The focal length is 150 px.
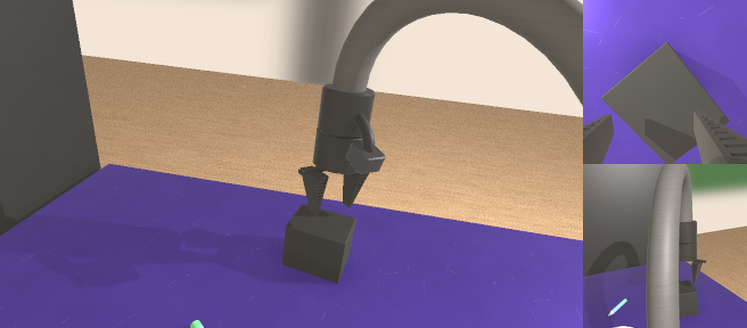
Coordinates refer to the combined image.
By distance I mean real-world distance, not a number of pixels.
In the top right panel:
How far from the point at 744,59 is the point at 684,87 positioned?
0.381 ft

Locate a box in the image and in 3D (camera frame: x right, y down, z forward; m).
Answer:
[663,103], at (-0.002, 0.018, 0.121)

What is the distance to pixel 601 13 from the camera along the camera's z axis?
169mm

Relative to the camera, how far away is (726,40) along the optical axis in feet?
0.599

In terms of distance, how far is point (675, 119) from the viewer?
125 mm

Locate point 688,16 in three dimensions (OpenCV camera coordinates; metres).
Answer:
(0.028, -0.078, 0.174)

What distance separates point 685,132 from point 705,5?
14.5 cm

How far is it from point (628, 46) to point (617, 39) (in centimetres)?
1.5

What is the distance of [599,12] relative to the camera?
0.553 ft

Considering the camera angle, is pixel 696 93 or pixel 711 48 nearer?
pixel 696 93

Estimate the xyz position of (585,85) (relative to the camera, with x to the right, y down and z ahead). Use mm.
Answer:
(-102, 5, 187)

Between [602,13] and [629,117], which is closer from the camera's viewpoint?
[629,117]

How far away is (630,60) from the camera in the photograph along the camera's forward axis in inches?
7.19

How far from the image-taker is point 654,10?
0.171m

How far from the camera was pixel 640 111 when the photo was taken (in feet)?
0.399

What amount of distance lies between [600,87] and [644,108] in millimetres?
96

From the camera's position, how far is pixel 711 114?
125 millimetres
